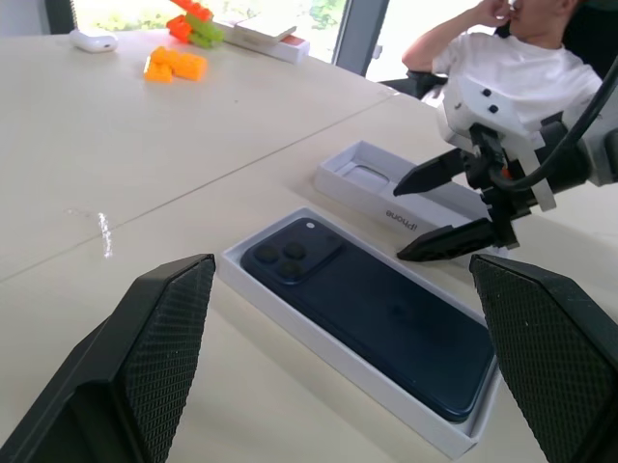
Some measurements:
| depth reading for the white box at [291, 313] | 21.9 cm. |
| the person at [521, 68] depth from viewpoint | 92.5 cm. |
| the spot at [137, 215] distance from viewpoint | 26.9 cm. |
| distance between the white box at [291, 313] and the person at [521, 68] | 99.5 cm. |
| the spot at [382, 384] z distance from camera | 19.9 cm. |
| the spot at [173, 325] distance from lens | 7.5 cm. |
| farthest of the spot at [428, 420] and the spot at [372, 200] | The spot at [372, 200]. |
